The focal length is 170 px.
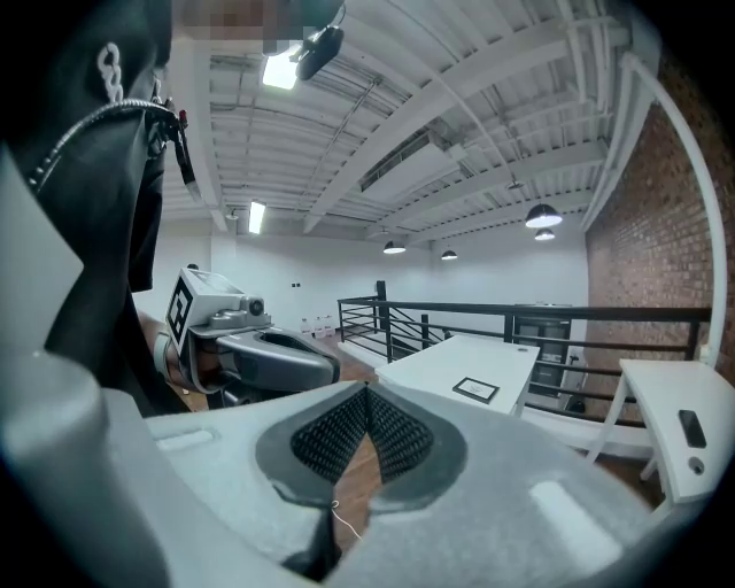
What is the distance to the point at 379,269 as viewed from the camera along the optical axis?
5208mm

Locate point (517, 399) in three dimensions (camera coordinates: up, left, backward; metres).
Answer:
(-0.373, -0.521, -0.441)

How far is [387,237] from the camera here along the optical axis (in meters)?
5.401

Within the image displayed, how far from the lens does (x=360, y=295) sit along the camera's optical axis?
15.742 ft

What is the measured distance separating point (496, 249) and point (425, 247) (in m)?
2.575

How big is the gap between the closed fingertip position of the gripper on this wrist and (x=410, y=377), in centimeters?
73.4

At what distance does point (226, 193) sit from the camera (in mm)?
2203

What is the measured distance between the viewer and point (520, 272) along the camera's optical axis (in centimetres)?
419.7

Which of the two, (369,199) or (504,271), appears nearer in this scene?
(369,199)

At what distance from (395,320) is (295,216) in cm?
330.0

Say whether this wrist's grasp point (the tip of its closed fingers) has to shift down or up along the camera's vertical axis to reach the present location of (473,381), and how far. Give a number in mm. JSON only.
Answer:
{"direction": "down", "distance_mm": 314}

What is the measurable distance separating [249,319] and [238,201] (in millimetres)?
3694

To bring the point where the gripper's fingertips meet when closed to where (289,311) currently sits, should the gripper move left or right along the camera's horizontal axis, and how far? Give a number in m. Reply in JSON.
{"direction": "left", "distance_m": 1.838}

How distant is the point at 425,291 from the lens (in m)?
6.323

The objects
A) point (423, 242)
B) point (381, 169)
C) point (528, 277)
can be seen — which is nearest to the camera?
point (381, 169)

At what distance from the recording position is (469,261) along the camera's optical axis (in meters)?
5.537

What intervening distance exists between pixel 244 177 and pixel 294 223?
6.049ft

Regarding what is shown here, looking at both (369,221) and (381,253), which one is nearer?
(369,221)

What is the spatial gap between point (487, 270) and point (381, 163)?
487.4cm

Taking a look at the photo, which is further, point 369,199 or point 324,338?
point 324,338

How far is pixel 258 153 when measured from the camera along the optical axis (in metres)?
1.615

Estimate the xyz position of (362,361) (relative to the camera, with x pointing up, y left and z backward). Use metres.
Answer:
(-1.062, 0.115, -2.608)

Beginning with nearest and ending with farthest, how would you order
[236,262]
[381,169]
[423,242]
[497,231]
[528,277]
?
[381,169], [236,262], [528,277], [497,231], [423,242]

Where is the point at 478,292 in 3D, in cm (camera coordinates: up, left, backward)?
(4.7, -369.7, -532.6)

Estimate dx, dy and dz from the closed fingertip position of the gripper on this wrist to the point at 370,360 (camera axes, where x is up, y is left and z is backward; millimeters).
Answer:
(-941, -18, -2382)

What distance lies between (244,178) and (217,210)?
0.661 metres

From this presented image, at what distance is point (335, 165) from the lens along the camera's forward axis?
213.9 cm
